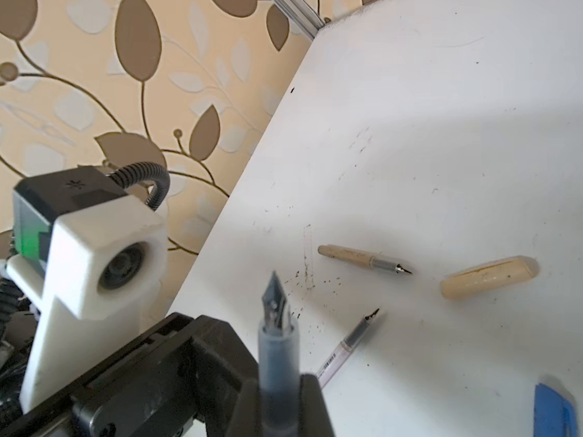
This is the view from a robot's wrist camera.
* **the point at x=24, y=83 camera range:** 546 mm
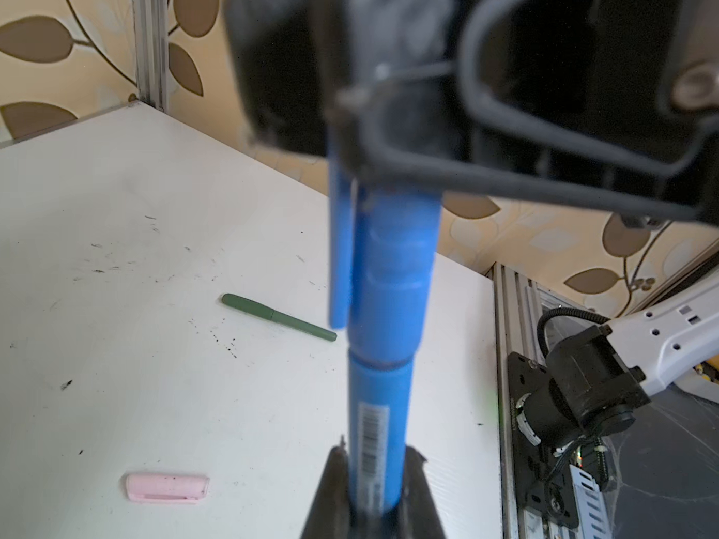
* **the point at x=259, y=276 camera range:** 453 mm
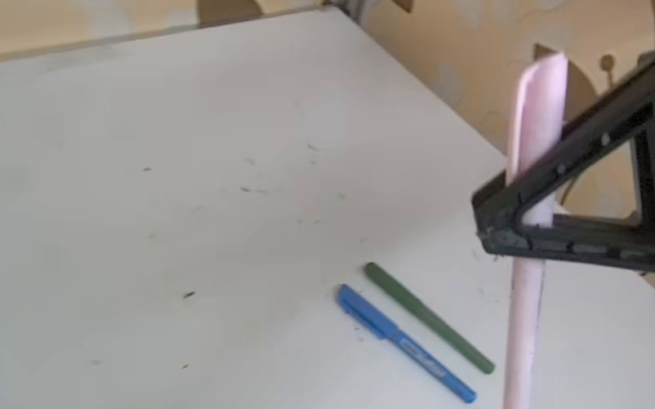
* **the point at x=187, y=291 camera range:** 424 mm
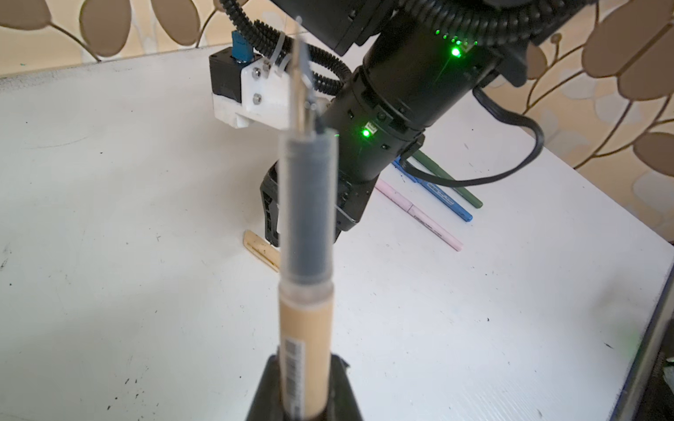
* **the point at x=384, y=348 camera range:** 301 mm
